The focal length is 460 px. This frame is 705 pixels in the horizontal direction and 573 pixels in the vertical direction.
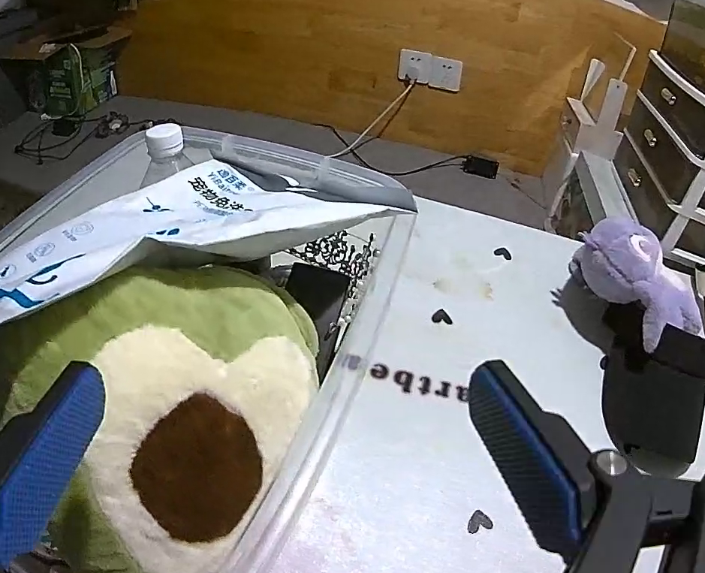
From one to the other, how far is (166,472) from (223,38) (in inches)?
50.31

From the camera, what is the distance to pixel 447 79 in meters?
1.081

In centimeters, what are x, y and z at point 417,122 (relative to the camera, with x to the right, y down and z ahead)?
(18.3, -43.5, 118.0)

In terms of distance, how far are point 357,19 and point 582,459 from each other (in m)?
1.184

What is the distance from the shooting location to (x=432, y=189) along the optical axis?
3.510 feet

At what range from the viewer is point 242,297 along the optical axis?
0.206 meters

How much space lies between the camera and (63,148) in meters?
1.051

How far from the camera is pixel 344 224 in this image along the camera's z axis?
0.851 ft

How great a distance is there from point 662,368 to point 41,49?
1.578 metres

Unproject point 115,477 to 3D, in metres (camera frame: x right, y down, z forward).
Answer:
(-0.079, 0.069, 0.135)

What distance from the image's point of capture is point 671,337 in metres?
0.436

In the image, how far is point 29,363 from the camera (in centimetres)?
12.7

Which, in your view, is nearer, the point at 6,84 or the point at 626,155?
the point at 626,155

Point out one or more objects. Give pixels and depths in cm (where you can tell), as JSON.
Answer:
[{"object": "green avocado plush", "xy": [167, 435], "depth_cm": 14.9}, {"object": "clear plastic container", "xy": [347, 361]}, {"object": "purple plush", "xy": [640, 274], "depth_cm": 45.1}, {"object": "capped bottle", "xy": [164, 142], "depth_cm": 32.7}]

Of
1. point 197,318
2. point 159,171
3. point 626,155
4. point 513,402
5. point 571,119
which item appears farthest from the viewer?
point 571,119

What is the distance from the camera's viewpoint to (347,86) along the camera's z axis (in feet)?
3.797

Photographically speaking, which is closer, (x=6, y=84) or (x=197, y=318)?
(x=197, y=318)

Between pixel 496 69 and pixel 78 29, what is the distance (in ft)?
4.061
